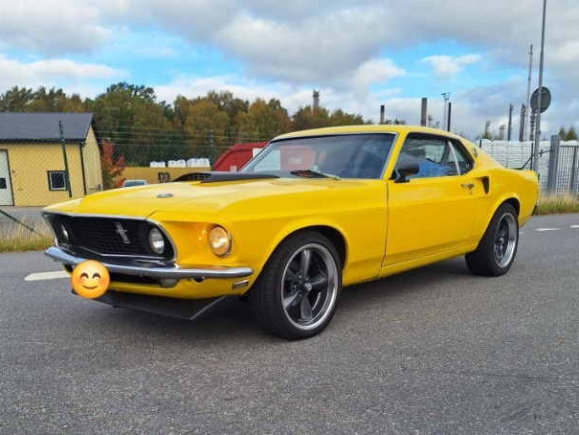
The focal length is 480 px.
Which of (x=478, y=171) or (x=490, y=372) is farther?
(x=478, y=171)

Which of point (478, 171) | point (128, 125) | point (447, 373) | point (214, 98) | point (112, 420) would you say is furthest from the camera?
point (214, 98)

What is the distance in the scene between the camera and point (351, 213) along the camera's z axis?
10.2 feet

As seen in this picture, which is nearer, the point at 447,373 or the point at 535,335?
the point at 447,373

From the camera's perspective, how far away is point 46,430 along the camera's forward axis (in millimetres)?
1945

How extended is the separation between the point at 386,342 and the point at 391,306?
0.79 meters

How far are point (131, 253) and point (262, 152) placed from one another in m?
1.95

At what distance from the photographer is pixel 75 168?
2245 centimetres

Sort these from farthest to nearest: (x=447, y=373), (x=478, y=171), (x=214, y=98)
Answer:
(x=214, y=98)
(x=478, y=171)
(x=447, y=373)

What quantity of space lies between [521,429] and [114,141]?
3384 centimetres

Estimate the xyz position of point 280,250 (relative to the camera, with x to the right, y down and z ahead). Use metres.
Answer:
(-0.05, 0.19, 2.79)

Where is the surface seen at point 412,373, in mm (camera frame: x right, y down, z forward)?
(642, 809, 2478)

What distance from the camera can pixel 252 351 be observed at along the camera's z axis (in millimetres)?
2758

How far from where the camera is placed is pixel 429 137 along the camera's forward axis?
162 inches

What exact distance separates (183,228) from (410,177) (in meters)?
1.93

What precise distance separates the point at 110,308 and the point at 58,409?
1.53m

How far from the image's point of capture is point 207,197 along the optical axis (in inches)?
107

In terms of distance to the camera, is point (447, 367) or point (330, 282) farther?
point (330, 282)

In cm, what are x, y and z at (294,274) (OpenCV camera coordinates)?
(3, 35, 296)

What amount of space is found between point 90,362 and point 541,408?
2.27m

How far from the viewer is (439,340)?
2932mm

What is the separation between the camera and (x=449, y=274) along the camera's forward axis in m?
4.74

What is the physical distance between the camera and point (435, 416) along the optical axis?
2.06 m
